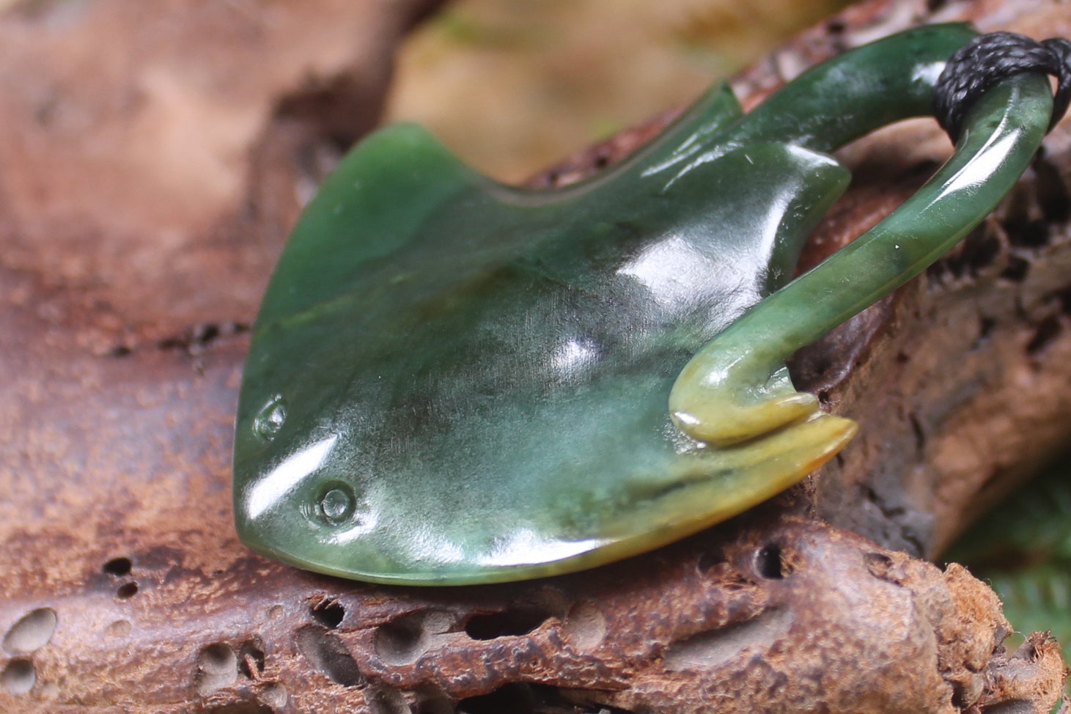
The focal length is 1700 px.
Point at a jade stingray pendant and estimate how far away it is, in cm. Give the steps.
Pixel: (586, 331)
Edges: (234, 494), (1048, 110)
Span in the image = √((1048 − 234)² + (494 − 110)²) = 900 px
Real span ≈ 5.2 cm
Depth = focal length × real span / span in the image = 1700 × 5.2 / 900 = 9.8 cm
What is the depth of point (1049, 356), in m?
0.117
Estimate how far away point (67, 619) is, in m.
0.102
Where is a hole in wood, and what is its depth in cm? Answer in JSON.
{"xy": [506, 623], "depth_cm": 9.7}
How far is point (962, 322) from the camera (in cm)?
11.3
